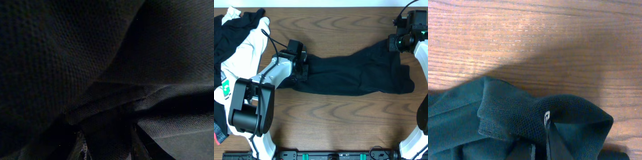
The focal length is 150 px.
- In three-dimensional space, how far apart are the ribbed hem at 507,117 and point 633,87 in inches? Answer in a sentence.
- In the real scene, the ribbed hem at 507,117 and point 633,87 are separated by 7.5 in, point to point.
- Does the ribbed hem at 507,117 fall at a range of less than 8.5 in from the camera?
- yes
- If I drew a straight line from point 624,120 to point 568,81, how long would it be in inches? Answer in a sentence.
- The 3D distance between point 624,120 and point 568,81 comes to 3.8 in.
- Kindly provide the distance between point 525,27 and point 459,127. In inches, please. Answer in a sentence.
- The real-world distance between point 525,27 and point 459,127 is approximately 7.1 in.
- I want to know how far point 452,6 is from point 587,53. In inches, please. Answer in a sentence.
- The 3D distance between point 452,6 and point 587,53 comes to 9.1 in.
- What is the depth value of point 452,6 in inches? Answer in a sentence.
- The photo places point 452,6 at a depth of 9.5 in.
